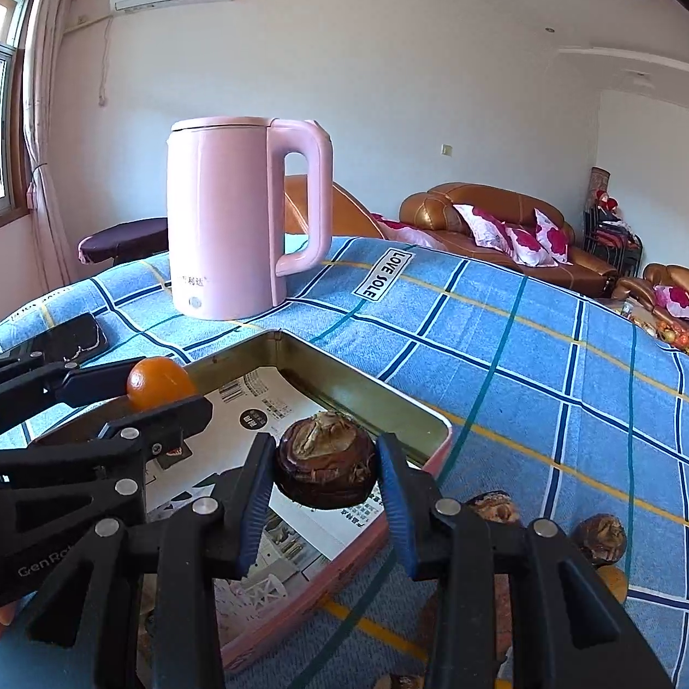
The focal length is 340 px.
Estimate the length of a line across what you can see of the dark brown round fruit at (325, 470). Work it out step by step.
Actual span ~ 3.4 cm
Opposite edges: (325, 411), (325, 509)
Apparent span = 509 - 411 = 98 px
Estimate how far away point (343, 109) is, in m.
1.832
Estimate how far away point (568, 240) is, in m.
2.507
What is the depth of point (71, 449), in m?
0.083
